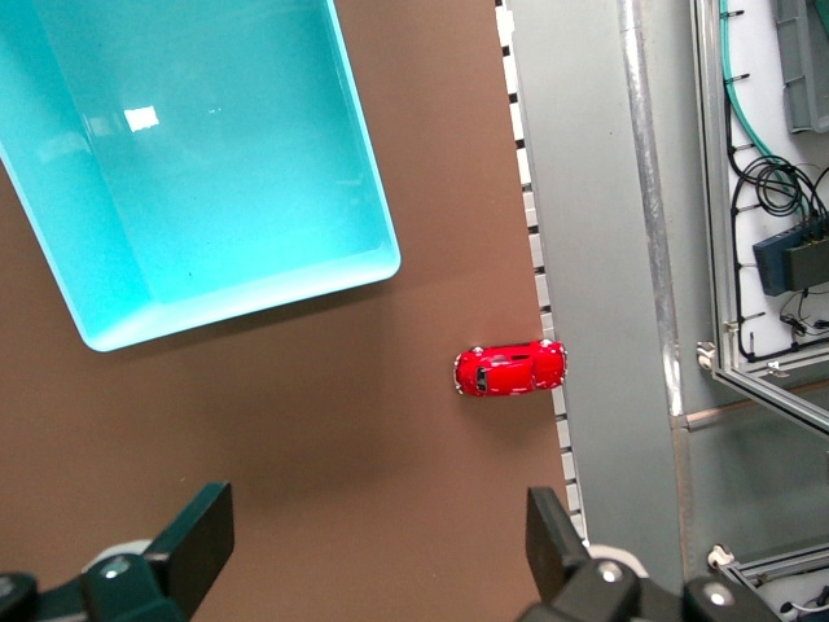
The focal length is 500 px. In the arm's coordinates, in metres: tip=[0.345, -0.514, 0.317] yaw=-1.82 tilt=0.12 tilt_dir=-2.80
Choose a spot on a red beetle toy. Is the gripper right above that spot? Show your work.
Red beetle toy: at (522, 368)
Spot straight below the gripper: (379, 303)
Gap right in the picture ≈ 0.132 m
Gap up in the picture ≈ -0.059 m
Picture right, in the arm's axes = (cos(yaw), sin(yaw)) = (cos(-1.82), sin(-1.82)) = (-0.247, -0.969)
Picture up, in the arm's axes = (-sin(yaw), cos(yaw)) = (0.969, -0.247)
Move = gap right * picture right + gap up * picture up = 0.132 * (-0.247, -0.969) + (-0.059) * (0.969, -0.247) = (-0.090, -0.113) m
Target = tip + move = (0.345, -0.514) + (-0.090, -0.113) = (0.255, -0.627) m
Length of the move = sqrt((-0.090)^2 + (-0.113)^2) = 0.144 m
Lined up (within 0.02 m)? 0.144 >= 0.02, so no
